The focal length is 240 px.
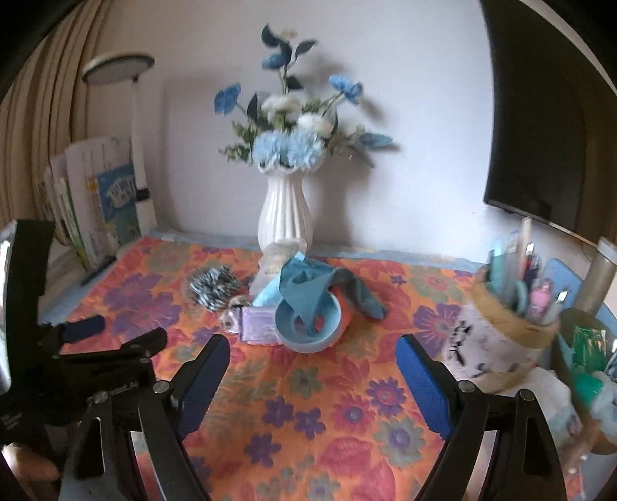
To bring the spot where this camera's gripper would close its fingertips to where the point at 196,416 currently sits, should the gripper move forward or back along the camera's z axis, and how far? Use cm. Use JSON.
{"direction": "back", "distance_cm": 6.3}

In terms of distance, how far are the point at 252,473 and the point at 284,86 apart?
0.507 metres

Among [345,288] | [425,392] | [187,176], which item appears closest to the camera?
[425,392]

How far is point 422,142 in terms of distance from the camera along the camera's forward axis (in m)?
0.368

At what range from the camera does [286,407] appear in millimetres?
189

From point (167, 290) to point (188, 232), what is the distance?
0.254m

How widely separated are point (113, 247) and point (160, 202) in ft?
0.550

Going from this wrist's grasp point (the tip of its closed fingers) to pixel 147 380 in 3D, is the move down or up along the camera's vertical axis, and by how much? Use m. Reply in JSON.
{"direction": "down", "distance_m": 0.026}

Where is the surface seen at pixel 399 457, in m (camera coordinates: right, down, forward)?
(0.073, 0.153, 0.143)

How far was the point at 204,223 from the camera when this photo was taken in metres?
0.517

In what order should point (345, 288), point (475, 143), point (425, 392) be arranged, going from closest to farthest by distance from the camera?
point (425, 392) → point (345, 288) → point (475, 143)

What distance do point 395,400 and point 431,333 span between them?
11.6 cm

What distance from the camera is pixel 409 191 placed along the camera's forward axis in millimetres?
422

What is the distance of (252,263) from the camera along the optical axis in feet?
1.341

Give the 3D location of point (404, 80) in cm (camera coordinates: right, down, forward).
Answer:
(17.4, -35.8, 30.8)

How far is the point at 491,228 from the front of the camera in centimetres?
42.2

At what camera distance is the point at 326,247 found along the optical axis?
0.467m

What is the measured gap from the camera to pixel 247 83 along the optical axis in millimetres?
344

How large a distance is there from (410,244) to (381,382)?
0.346 metres

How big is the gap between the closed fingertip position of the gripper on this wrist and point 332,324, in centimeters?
9.6

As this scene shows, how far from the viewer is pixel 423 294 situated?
341 millimetres

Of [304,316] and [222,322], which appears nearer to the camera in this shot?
[304,316]

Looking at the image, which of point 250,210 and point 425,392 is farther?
point 250,210

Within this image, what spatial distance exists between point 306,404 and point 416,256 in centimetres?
37.8

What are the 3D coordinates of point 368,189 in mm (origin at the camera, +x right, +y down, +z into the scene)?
(111, -163, 434)

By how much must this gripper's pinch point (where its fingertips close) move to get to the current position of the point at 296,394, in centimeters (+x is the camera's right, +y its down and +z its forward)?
(-1.5, 7.8, 7.3)

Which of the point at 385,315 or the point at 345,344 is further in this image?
the point at 385,315
